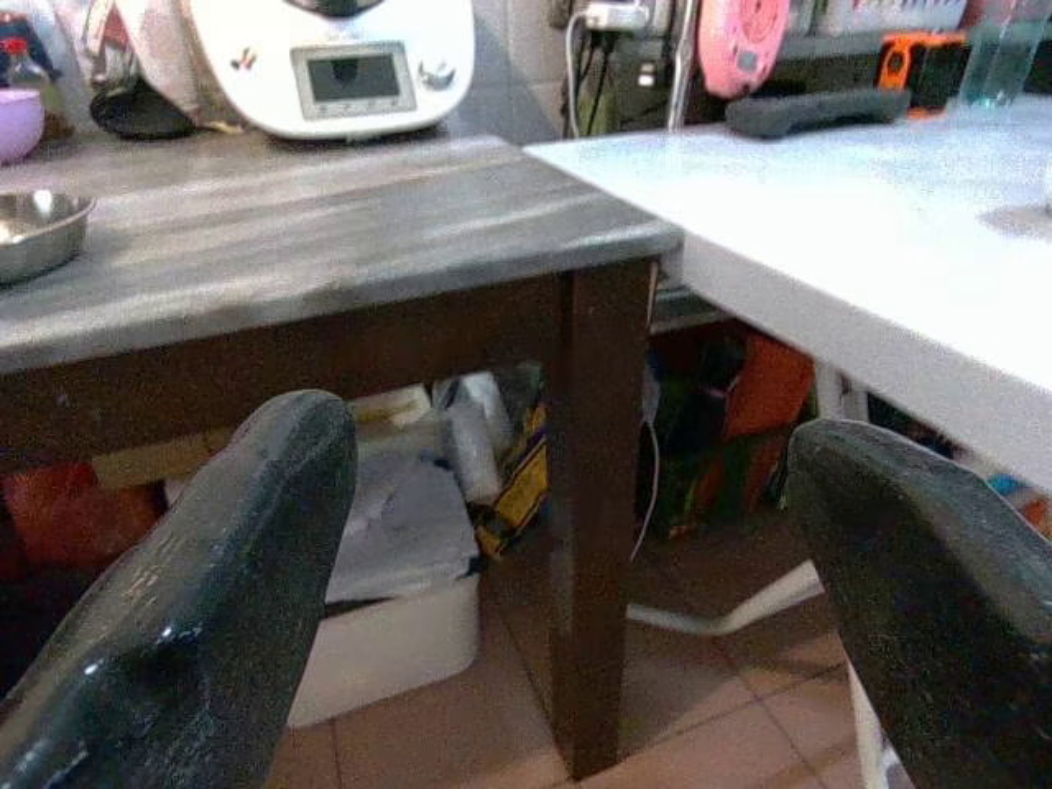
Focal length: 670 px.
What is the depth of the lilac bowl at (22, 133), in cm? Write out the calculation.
Physical size ≈ 7.2 cm
Edge pixels: (22, 89), (22, 158)
Apparent size = 158 - 89 = 69 px
Distance = focal length * physical size / apparent size = 670 * 7.2 / 69 = 69.9 cm
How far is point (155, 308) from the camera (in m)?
0.360
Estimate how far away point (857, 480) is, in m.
0.083
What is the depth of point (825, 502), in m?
0.091
